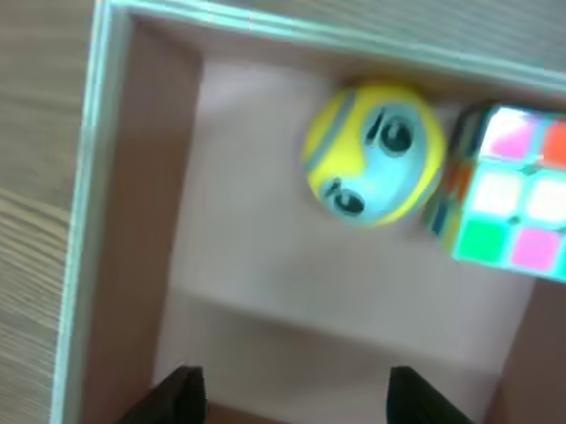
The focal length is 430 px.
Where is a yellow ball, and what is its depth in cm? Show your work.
Location: (374, 148)
Endpoints: (310, 184), (436, 121)
Span in the image = sqrt((436 - 310)**2 + (184 - 121)**2) = 141 px
Real span ~ 5.2 cm
Distance from the camera = focal length * real span / span in the image = 430 * 5.2 / 141 = 15.9 cm
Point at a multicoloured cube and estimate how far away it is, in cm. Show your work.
Location: (535, 204)
Endpoints: (524, 272), (558, 114)
Span in the image = sqrt((558 - 524)**2 + (272 - 114)**2) = 162 px
Real span ~ 5.7 cm
Distance from the camera = focal length * real span / span in the image = 430 * 5.7 / 162 = 15.1 cm
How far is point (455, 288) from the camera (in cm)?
21.8
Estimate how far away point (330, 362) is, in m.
0.23
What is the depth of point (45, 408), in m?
0.26
